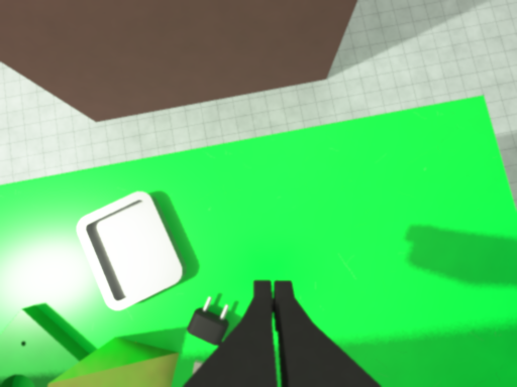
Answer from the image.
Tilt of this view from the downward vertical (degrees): 7 deg
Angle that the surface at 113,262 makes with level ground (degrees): 0 deg
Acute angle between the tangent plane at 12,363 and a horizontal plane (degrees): 0 deg
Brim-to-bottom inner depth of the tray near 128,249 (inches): 0.4 inches
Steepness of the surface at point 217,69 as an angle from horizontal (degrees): 90 deg
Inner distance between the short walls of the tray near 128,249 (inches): 3.4 inches
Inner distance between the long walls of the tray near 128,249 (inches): 2.6 inches
